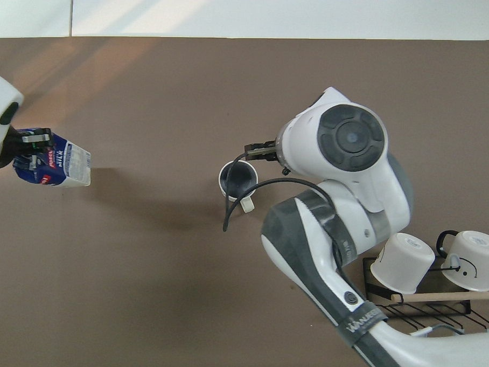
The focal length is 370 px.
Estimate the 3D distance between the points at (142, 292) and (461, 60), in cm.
93.3
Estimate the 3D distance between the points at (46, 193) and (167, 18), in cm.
51.3
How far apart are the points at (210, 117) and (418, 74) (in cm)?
50.7
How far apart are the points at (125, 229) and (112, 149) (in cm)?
19.4
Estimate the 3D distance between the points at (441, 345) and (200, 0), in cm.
88.5
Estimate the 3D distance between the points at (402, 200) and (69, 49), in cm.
82.7
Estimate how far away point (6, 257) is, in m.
0.842
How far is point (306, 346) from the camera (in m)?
0.817
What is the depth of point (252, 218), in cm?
84.8
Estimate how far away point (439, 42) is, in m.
0.894
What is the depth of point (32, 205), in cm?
84.8
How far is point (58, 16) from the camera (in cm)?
90.8
